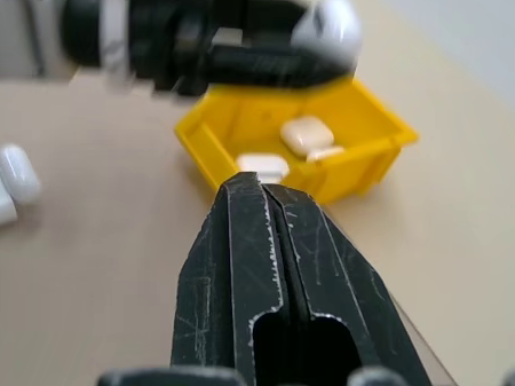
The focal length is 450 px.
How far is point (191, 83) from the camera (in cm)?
23.0
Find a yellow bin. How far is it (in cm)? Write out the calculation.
Position in the image: (231, 123)
Opposite edges: (188, 151), (416, 136)
Apparent size = sqrt((416 - 188)**2 + (151 - 136)**2) = 228 px
Physical size ~ 19.9 cm
Distance from the camera = focal length * physical size / apparent size = 450 * 19.9 / 228 = 39.3 cm
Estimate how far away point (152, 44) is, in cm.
21.9
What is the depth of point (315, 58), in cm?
21.8
